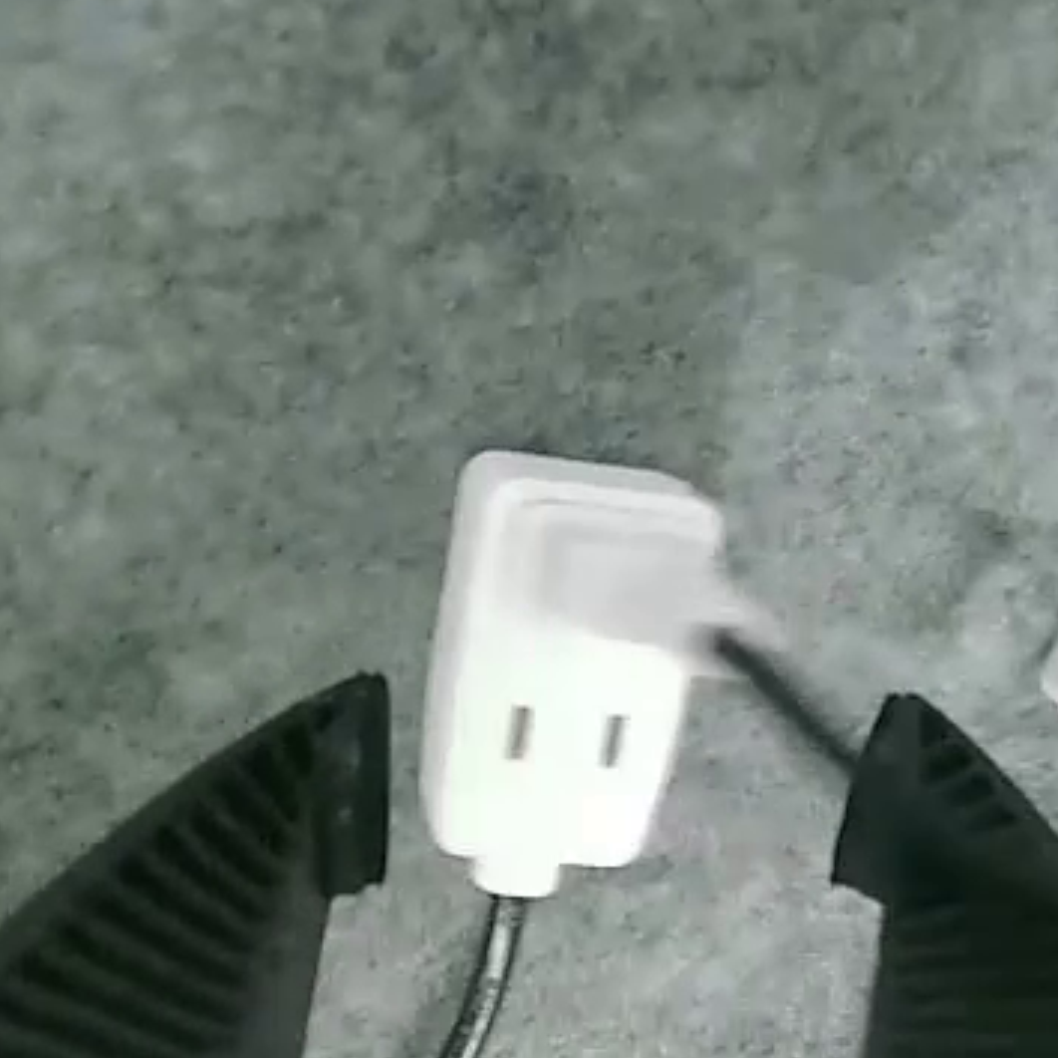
### What's the distance to the plug at [584, 590] from the camera position? Round it. Say it as you would aloud.
six inches

### Can the hand, opened 3 inches, get around the plug at [584, 590]? Write 1 for yes and 0 for no.
1

